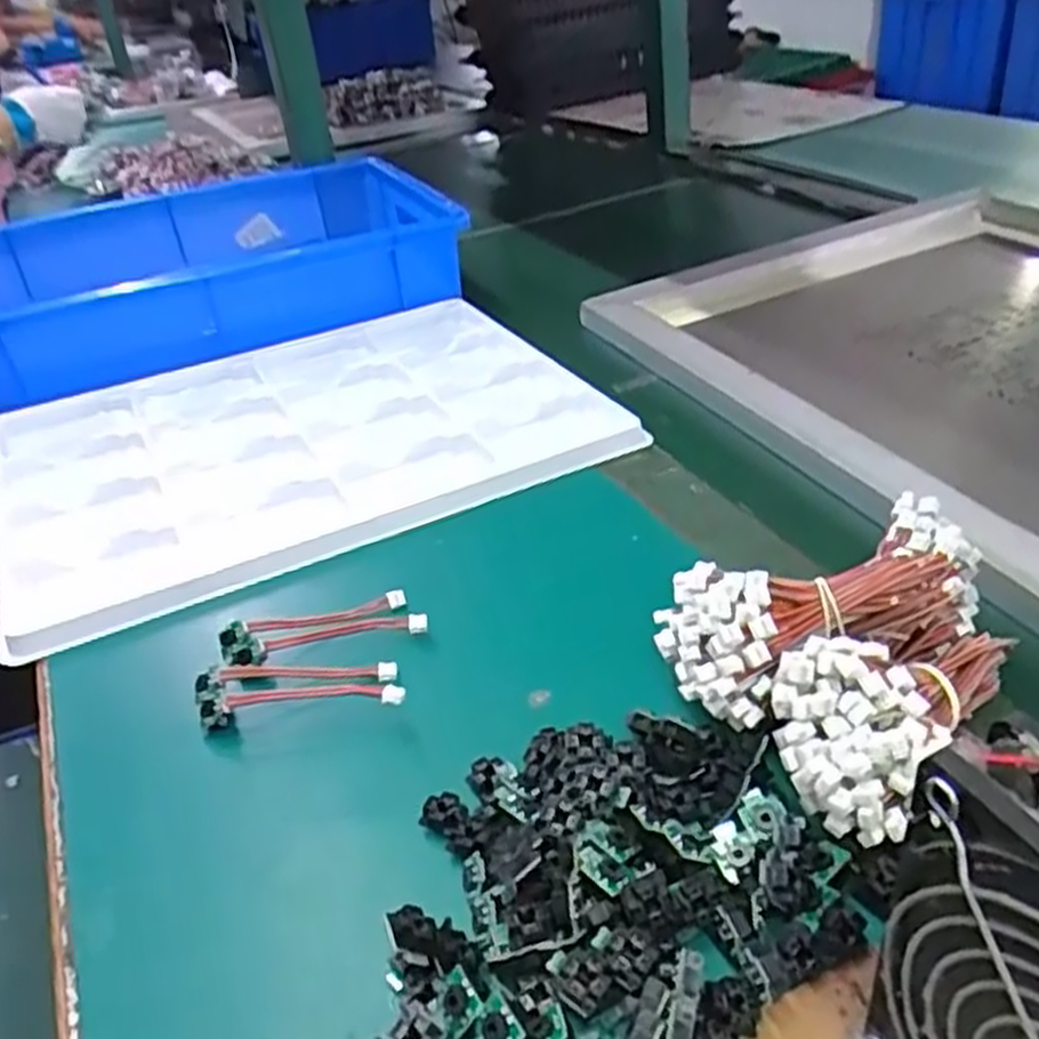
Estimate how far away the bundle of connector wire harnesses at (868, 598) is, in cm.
36.4
